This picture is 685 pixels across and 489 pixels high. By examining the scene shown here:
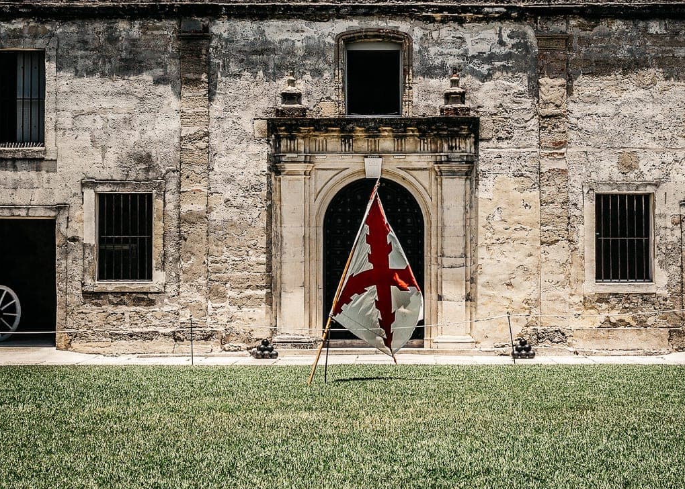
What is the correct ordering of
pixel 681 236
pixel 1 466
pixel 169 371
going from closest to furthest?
pixel 1 466 < pixel 169 371 < pixel 681 236

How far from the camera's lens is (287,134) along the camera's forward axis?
14.8m

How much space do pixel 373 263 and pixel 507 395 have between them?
2664mm

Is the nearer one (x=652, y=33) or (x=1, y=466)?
(x=1, y=466)

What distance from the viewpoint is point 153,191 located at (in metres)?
15.0

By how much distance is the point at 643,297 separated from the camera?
1452 centimetres

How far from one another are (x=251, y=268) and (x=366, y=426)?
24.5 ft

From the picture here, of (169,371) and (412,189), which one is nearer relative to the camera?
(169,371)

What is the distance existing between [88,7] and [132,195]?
3423 mm

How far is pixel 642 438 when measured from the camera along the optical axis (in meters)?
7.09

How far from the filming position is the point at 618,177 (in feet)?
48.0

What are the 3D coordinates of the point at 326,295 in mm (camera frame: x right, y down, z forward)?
(-287, 914, 15060)

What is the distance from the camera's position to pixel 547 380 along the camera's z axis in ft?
35.4

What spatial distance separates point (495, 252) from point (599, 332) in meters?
2.30

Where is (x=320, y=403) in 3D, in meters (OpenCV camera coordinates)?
(-0.23, 1.71, 9.02)

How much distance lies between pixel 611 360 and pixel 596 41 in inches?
224

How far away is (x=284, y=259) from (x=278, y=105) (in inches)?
109

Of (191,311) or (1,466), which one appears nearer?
(1,466)

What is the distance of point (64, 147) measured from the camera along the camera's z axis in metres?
15.2

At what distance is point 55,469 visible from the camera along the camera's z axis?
6243 millimetres

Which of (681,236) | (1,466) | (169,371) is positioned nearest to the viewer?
(1,466)

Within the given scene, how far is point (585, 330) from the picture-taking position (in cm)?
1452

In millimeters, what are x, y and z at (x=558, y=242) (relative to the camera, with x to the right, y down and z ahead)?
(3822, -29, 14593)
